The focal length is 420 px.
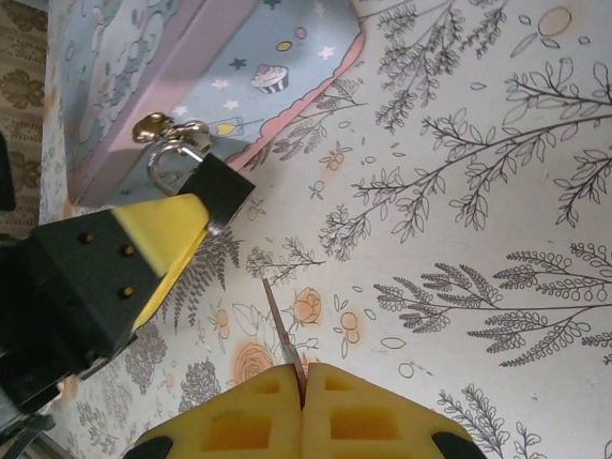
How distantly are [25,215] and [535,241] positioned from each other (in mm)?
742

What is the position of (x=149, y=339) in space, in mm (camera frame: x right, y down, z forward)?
(-121, 85, 318)

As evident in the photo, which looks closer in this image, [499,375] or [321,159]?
[499,375]

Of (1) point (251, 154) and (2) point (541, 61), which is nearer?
(2) point (541, 61)

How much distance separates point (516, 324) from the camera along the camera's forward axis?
0.440 feet

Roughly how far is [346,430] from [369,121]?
0.450 ft

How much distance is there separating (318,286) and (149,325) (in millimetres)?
183

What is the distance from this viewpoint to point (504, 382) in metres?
0.135

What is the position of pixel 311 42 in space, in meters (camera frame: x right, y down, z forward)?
(0.002, -0.077, 0.171)

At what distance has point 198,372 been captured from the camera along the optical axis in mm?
264

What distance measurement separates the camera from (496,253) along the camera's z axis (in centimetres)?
14.0

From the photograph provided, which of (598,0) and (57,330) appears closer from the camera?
(598,0)

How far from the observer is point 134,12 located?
0.184 m

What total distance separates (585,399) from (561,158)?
7.1 cm

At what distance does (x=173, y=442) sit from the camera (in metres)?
0.063

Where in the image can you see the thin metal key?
(280,333)

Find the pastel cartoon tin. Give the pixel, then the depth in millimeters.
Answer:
(166, 37), 158 millimeters

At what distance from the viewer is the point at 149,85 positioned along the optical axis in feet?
0.549

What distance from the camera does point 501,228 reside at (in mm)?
139
